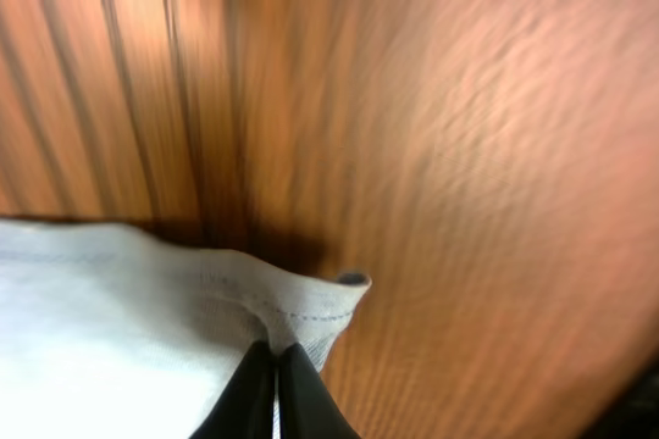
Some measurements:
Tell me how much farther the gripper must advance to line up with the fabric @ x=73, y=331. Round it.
Looks like 2 cm.
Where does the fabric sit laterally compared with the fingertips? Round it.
From here, 6 cm left.
